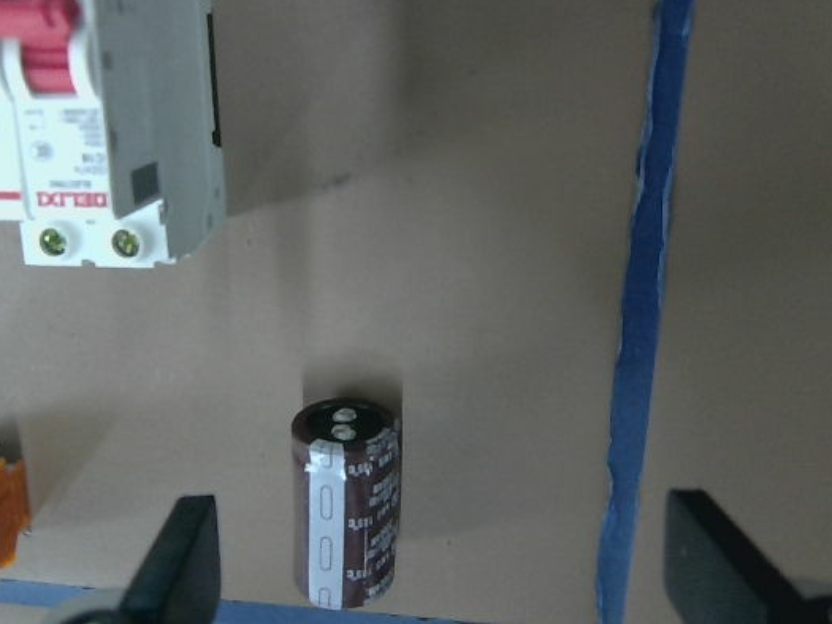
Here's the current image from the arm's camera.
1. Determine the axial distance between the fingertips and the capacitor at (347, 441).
3.8 centimetres
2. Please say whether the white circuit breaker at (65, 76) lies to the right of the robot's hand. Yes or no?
No
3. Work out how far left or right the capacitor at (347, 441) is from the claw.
2.1 centimetres left
